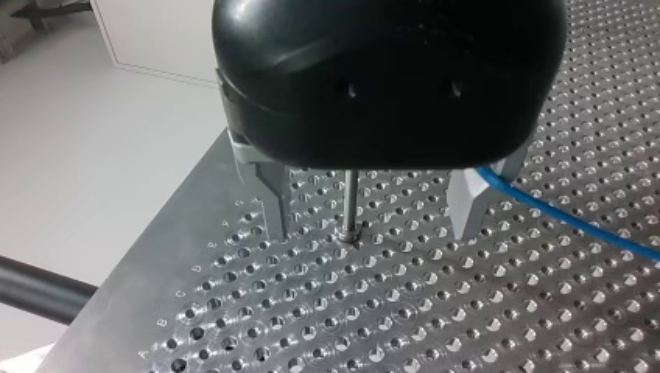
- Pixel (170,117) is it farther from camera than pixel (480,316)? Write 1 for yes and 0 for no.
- 1
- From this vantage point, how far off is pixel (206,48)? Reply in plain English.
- The camera depth at pixel (206,48) is 1.50 metres.
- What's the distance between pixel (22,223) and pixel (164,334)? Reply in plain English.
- The 3D distance between pixel (22,223) and pixel (164,334) comes to 1.20 metres.
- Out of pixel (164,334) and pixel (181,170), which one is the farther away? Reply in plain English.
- From the camera's viewpoint, the farther of pixel (164,334) and pixel (181,170) is pixel (181,170).
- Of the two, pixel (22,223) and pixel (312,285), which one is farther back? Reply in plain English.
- Depth comparison of pixel (22,223) and pixel (312,285): the farther is pixel (22,223).
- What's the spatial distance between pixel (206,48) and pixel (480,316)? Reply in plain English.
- The straight-line distance between pixel (206,48) and pixel (480,316) is 1.42 metres.
